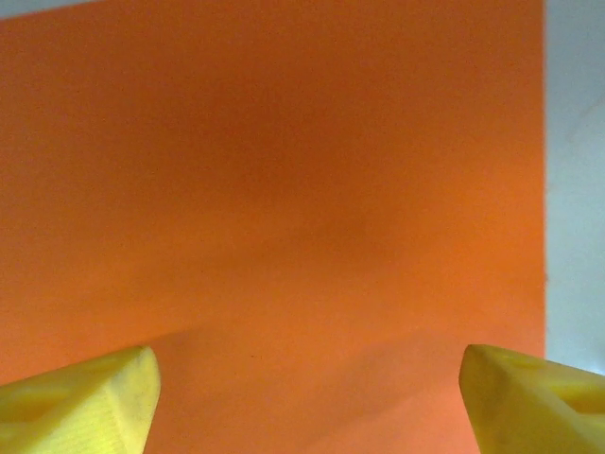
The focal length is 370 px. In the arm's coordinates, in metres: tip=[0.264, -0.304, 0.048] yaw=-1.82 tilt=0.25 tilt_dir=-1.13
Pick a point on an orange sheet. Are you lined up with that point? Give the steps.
Orange sheet: pixel (284, 209)
Going straight down, the gripper lands at: (291, 307)
Error right in the picture ~ -0.001 m
Error up in the picture ~ 0.034 m
Picture right, in the arm's axes = (cos(yaw), sin(yaw)) = (cos(-1.82), sin(-1.82)) = (-0.247, -0.969)
Picture up, in the arm's axes = (-sin(yaw), cos(yaw)) = (0.969, -0.247)
Move = error right * picture right + error up * picture up = -0.001 * (-0.247, -0.969) + 0.034 * (0.969, -0.247) = (0.033, -0.007) m
Goal = tip + move = (0.264, -0.304) + (0.033, -0.007) = (0.297, -0.311) m
Length of the move = sqrt(0.033**2 + (-0.007)**2) = 0.034 m
Lined up (within 0.02 m)? 0.034 >= 0.02, so no
